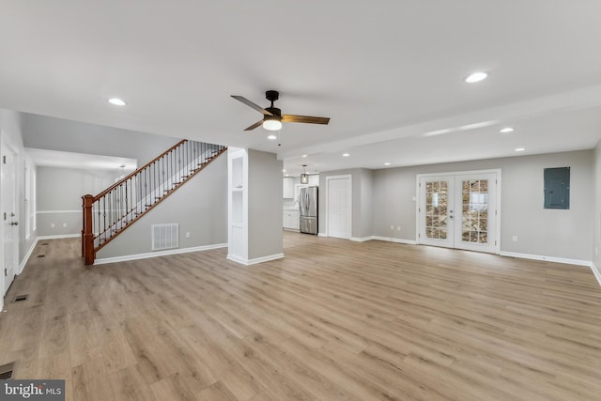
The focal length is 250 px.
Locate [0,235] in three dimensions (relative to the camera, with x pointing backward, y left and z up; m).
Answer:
(-2.96, 3.51, -0.41)

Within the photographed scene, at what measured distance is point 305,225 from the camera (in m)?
9.75

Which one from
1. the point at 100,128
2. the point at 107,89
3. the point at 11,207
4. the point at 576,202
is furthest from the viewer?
the point at 100,128

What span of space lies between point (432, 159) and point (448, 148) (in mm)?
1341

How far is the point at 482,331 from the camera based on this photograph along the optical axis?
259 cm

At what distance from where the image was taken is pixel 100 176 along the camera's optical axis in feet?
30.0

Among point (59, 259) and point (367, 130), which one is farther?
point (59, 259)

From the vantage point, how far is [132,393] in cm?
172

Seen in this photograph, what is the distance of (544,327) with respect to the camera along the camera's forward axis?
268 centimetres

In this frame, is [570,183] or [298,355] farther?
[570,183]

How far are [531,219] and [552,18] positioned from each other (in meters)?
5.91

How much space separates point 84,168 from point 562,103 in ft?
38.4

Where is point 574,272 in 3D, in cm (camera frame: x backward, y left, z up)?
(-468, -506, -134)

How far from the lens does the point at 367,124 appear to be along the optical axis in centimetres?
355

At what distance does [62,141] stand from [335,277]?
6.83 metres

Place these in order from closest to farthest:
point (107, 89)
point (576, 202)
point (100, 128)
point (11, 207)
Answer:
point (107, 89)
point (11, 207)
point (576, 202)
point (100, 128)

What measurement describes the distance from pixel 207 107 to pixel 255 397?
282 centimetres

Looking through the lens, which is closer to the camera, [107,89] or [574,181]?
[107,89]

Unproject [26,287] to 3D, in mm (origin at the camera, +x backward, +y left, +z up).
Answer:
(-3738, 4046, -1291)

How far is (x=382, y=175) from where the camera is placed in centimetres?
838

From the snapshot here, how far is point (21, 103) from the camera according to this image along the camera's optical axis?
9.05 feet

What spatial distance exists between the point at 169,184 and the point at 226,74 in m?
5.15

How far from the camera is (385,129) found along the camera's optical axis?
3.73 meters
